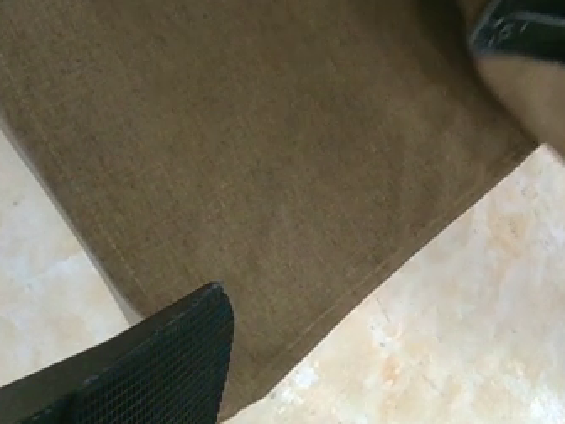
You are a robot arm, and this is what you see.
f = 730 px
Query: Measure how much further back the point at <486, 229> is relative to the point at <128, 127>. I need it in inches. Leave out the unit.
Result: 4.5
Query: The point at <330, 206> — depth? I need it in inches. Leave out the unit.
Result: 15.1
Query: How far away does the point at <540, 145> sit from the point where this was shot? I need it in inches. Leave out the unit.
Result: 18.7
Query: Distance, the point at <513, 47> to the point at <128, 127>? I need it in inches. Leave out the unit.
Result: 7.1
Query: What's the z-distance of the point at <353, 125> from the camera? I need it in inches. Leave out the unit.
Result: 15.6
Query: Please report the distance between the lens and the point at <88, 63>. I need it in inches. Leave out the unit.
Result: 12.9
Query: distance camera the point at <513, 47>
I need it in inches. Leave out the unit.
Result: 13.3
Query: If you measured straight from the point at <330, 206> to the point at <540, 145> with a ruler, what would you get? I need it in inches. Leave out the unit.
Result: 7.1
